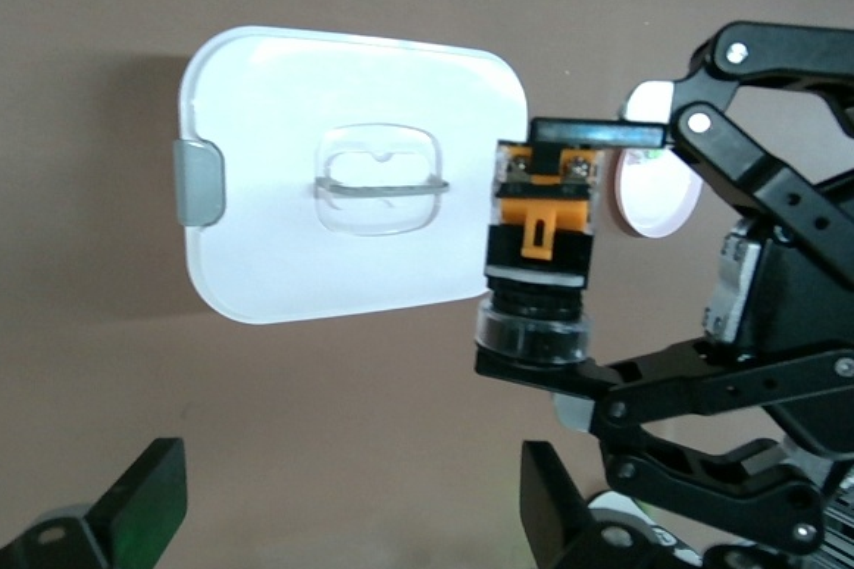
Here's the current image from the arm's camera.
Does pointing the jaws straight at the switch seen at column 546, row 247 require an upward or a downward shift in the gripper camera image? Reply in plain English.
Up, in the image.
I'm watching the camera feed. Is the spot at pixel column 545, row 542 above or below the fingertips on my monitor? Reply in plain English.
In the image, the spot at pixel column 545, row 542 is below the fingertips.
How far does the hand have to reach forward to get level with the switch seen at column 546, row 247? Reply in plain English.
Still 3.5 cm.
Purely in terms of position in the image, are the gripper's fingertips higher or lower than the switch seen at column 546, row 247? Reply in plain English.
In the image, the gripper's fingertips appear lower than the switch seen at column 546, row 247.
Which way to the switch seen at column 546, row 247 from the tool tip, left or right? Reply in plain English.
Pretty sure it's right.
